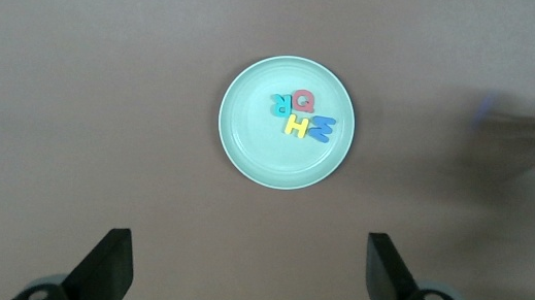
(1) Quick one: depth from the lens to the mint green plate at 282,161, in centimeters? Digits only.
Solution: 61.6
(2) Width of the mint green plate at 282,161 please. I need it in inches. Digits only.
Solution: 7.8
